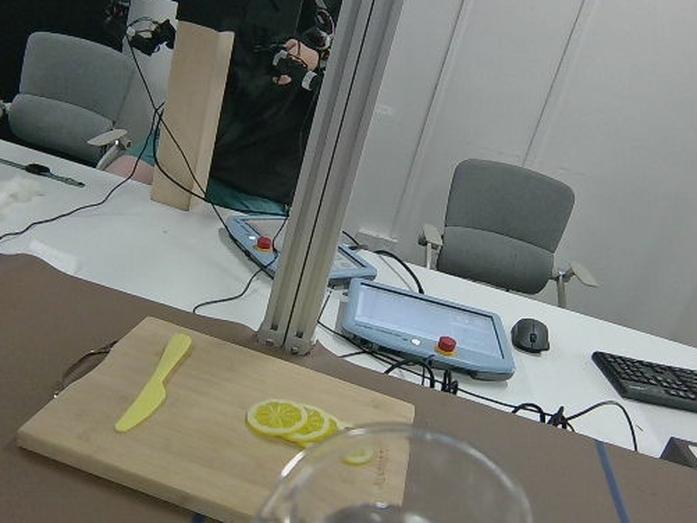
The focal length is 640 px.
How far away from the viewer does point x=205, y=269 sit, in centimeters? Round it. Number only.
119
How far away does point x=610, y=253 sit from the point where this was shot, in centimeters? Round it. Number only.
268
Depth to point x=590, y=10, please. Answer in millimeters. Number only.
2354
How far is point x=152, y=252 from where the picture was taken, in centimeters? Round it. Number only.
120
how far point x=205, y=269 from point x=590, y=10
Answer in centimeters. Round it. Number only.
189
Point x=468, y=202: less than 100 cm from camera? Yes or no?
No
